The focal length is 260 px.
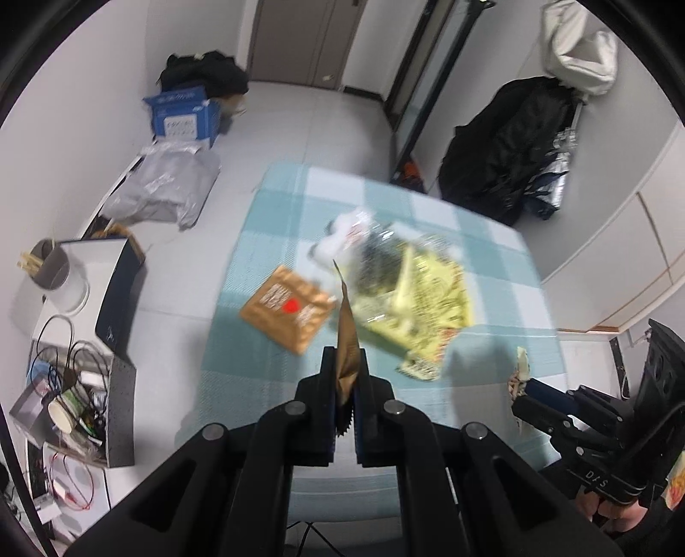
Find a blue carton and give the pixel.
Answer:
[184, 116]

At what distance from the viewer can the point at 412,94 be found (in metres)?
1.148

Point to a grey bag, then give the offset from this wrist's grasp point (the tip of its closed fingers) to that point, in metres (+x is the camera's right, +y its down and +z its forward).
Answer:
(163,193), offset (-0.517, -0.323, 0.472)

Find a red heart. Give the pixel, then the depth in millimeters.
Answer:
(292, 306), 215 millimeters

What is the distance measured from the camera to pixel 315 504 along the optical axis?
0.466 ft

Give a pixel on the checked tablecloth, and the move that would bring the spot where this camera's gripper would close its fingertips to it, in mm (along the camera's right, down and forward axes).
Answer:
(266, 377), offset (-55, 28, 52)

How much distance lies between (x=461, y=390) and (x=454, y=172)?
0.558 m

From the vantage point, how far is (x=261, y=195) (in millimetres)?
276

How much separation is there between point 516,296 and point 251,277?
0.328 metres

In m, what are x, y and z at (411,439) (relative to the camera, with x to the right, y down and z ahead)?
(0.019, 0.040, 0.062)

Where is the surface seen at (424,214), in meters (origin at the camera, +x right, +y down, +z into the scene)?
(0.112, -0.105, 0.332)

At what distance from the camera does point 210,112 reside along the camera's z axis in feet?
2.663

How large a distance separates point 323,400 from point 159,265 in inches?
29.89

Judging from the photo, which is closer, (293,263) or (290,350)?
(290,350)

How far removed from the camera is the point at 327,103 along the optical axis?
61.20 inches

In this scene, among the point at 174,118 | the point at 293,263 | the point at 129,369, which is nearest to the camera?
the point at 293,263

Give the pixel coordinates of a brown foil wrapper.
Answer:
[346, 334]

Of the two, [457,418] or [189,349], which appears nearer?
[457,418]

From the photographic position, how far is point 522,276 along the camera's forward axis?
329 mm

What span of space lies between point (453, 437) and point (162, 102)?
4.012 feet

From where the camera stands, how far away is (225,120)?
3.736 ft

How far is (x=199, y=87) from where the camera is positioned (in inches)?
25.49
